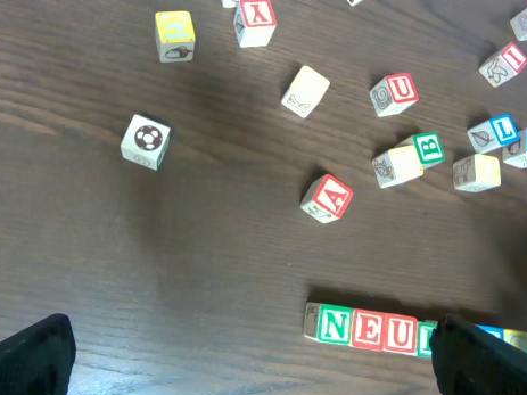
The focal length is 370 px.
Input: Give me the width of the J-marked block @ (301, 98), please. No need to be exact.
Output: About 1 inch.
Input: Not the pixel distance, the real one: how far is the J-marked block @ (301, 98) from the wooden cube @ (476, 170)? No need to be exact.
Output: About 7 inches.
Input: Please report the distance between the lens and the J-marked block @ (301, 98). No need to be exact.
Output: About 13 inches.
